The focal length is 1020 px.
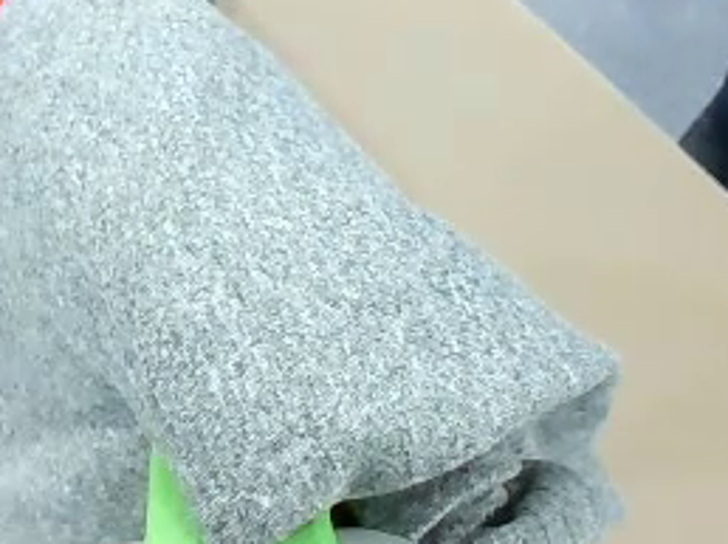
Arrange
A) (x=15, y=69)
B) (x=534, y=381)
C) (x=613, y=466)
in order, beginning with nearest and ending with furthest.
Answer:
(x=534, y=381) < (x=15, y=69) < (x=613, y=466)

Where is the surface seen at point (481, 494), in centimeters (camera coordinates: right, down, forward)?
(1.5, 2.9, 13.1)

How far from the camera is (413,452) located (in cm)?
12.1

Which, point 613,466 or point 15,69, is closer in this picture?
point 15,69

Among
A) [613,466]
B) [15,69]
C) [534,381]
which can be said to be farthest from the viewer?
[613,466]

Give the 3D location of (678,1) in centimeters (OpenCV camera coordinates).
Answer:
(51.7, -44.9, 161.0)

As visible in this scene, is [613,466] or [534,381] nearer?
[534,381]

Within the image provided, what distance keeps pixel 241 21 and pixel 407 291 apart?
17.82 inches

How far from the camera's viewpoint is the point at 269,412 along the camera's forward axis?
4.69 inches

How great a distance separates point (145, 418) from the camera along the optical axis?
0.416 ft

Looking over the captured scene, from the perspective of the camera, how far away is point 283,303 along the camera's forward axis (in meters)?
0.129

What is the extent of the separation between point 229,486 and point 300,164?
49 millimetres

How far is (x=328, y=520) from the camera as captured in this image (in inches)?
4.74

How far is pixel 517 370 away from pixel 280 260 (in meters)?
0.033

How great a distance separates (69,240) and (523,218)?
40.0 cm

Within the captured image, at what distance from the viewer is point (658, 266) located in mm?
516

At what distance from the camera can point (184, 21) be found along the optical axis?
161mm

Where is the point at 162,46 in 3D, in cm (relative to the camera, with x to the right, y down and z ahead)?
(-3.2, -3.5, 15.6)

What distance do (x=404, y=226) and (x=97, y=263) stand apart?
42 millimetres

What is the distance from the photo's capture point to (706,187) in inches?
21.00

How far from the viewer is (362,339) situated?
12.7 centimetres
